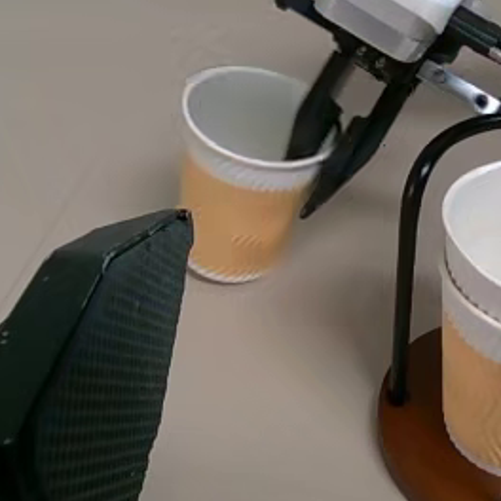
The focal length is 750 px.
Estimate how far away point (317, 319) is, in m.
0.349
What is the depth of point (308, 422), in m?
0.307
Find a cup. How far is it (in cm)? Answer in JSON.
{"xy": [245, 194], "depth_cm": 32.4}
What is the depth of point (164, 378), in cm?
9.2
